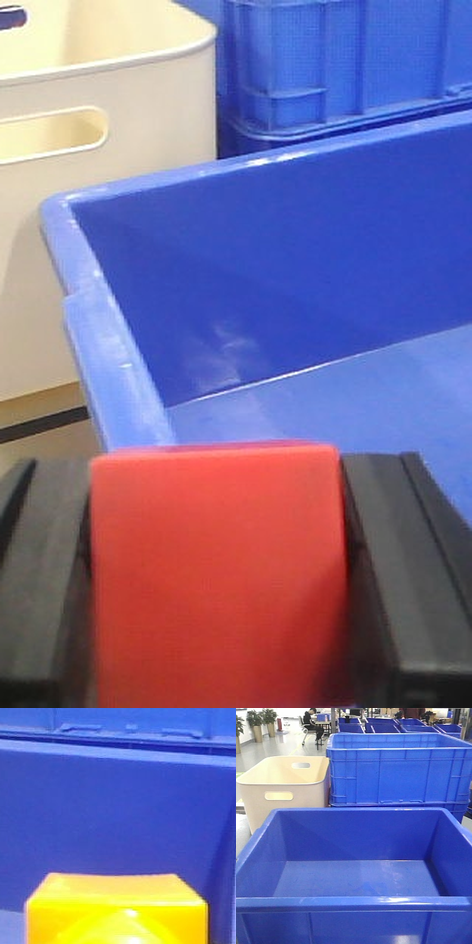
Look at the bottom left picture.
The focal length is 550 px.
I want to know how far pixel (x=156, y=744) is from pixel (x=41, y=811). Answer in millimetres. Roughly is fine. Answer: 116 millimeters
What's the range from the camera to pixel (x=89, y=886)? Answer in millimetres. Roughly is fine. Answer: 106 millimeters
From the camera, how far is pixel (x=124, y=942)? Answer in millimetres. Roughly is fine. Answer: 84 millimeters
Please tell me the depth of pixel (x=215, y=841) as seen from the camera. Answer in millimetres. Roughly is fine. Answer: 443 millimeters
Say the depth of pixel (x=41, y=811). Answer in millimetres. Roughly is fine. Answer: 469 millimeters
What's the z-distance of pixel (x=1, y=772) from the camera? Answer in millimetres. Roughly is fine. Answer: 460 millimeters
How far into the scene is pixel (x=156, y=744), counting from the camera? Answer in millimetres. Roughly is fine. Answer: 482 millimeters
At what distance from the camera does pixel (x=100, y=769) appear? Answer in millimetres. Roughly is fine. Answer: 439 millimeters
